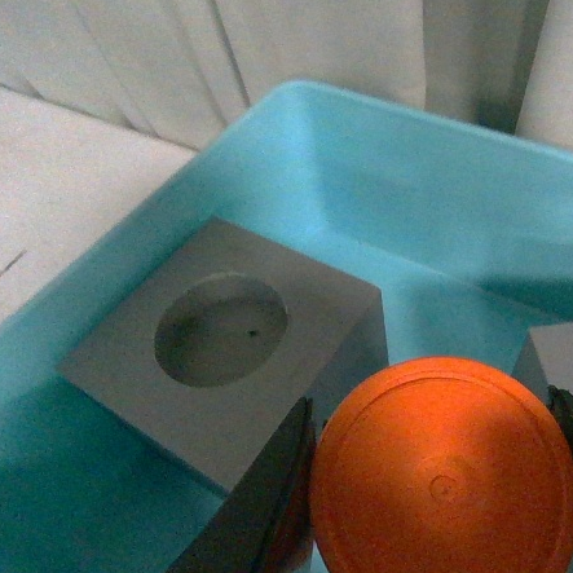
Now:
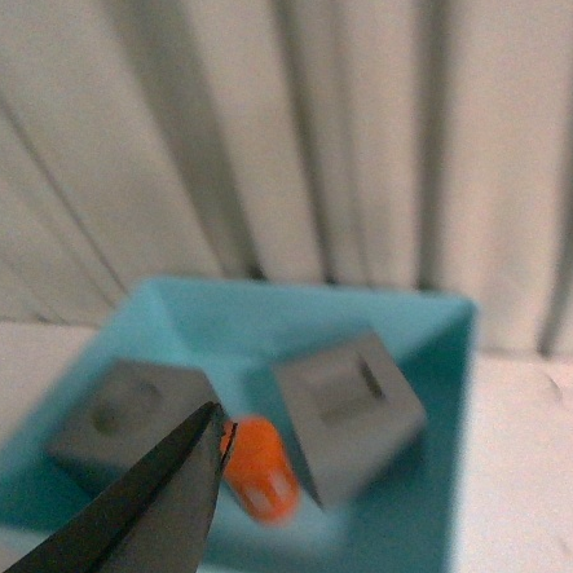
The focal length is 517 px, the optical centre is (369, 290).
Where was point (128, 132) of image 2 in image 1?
out of view
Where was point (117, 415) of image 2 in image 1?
[198, 335]
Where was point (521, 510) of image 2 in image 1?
out of view
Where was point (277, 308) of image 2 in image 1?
[530, 192]
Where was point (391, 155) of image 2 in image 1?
out of view
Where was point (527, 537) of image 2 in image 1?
out of view
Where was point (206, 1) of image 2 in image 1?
out of view
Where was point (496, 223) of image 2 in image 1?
out of view
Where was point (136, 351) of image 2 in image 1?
[251, 207]
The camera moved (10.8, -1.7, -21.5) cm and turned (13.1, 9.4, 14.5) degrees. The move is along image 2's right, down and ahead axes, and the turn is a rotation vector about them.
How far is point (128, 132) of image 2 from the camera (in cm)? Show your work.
Match in image 1: out of view, so can't triangulate
Estimated depth ≈ 38.3 cm
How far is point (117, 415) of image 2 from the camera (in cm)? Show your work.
Match in image 1: (198, 335)
Lens distortion: small
Without the rotation = (198, 335) rotated by (-13.1, -9.4, -14.5) degrees = (120, 526)
Disparity in y = 526 - 415 = 111 px
Pixels from centre = 526 - 290 = 236 px
Depth = (focal length * move down - pixels from centre * move ahead) / disparity = (517 * (-1.7) - 236 * (-21.5)) / 111 = (-878.9 - (-5074)) / 111 = 4195.1 / 111 = 37.8 cm
